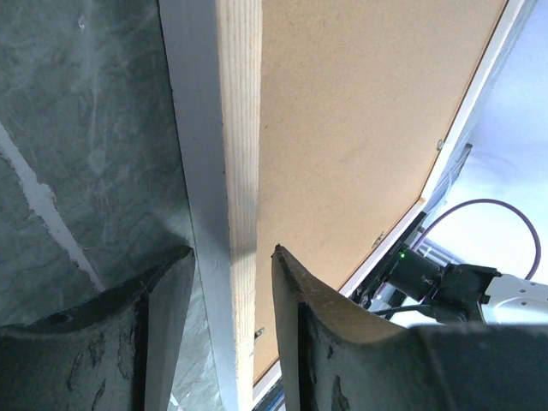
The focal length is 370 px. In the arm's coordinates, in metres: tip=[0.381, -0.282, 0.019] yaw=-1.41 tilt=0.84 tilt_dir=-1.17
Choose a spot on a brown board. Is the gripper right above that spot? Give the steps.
Brown board: pixel (372, 60)
Spot straight below the gripper: (226, 251)
Gap right in the image ≈ 0.111 m
Gap up in the image ≈ 0.047 m
Image right, in the arm's axes = (cos(yaw), sin(yaw)) = (cos(-1.41), sin(-1.41)) = (0.160, -0.987)
Image up, in the arm's axes = (-sin(yaw), cos(yaw)) = (0.987, 0.160)
Move = gap right · image right + gap up · image up = 0.111 · (0.160, -0.987) + 0.047 · (0.987, 0.160) = (0.064, -0.102) m
Target = tip + move = (0.381, -0.282) + (0.064, -0.102) = (0.445, -0.384) m
Distance to move = √(0.064² + (-0.102)²) = 0.120 m
Lined up (within 0.02 m)? 0.120 ≥ 0.02, so no
